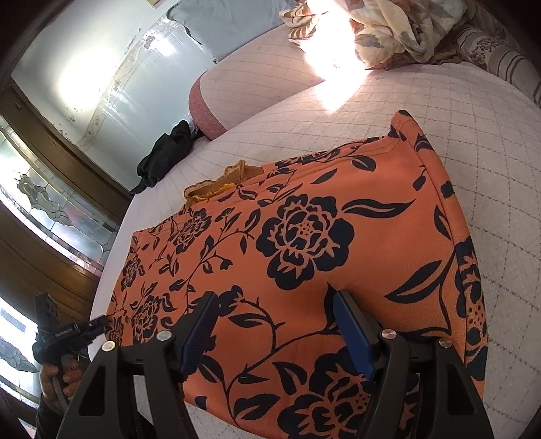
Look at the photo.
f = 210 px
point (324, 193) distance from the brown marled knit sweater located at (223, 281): not in the image
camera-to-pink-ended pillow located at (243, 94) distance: 498 millimetres
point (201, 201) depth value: 312 millimetres
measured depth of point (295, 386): 92 millimetres
